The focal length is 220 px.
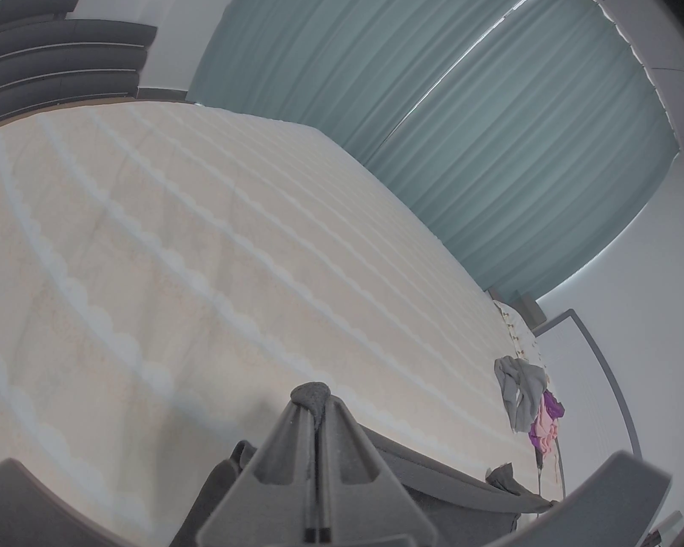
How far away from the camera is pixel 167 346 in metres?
0.118

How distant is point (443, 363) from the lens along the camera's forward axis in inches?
14.07

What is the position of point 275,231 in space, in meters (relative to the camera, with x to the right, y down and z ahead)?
(-0.085, -0.056, 0.277)

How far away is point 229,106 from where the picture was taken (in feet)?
4.774

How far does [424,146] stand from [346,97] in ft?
1.969

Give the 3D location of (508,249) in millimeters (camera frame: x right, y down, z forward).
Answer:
(1261, -192, 1460)

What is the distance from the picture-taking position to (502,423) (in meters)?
0.393

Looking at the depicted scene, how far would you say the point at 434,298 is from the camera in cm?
51.0

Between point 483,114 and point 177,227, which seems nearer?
point 177,227

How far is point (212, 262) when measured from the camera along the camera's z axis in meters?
0.184

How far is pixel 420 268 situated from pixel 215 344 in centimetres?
54.2

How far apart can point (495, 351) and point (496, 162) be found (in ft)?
3.966

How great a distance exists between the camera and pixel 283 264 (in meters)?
0.248

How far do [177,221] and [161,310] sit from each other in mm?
102

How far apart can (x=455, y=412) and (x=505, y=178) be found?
5.076 feet

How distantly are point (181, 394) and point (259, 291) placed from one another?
0.378ft

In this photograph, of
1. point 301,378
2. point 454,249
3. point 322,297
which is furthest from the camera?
point 454,249

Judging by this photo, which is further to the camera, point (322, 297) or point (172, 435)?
point (322, 297)

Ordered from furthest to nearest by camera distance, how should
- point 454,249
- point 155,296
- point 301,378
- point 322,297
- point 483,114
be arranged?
point 454,249
point 483,114
point 322,297
point 301,378
point 155,296

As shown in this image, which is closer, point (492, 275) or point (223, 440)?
point (223, 440)

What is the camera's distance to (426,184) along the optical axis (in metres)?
1.398

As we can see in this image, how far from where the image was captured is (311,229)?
1.103ft

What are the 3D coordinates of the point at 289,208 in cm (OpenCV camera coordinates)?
(-8.1, -10.4, 33.6)
